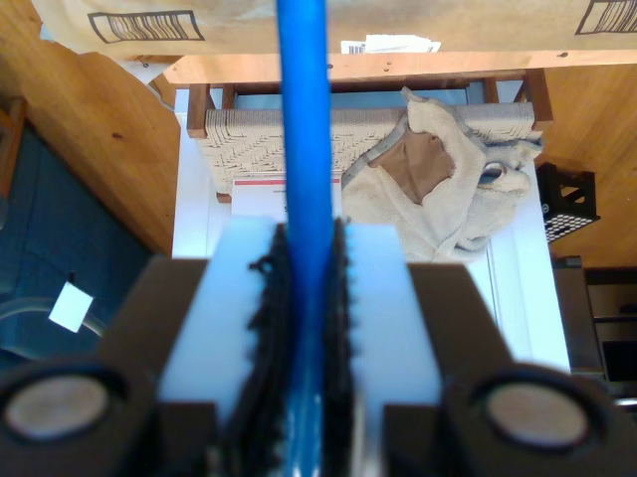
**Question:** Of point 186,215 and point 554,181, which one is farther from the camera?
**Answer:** Point 554,181.

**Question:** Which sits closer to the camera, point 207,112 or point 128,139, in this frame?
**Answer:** Point 207,112.

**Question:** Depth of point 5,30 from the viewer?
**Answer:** 5.7 feet.

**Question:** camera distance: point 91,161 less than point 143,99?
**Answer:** No.

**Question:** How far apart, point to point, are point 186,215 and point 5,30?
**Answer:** 2.4 feet.

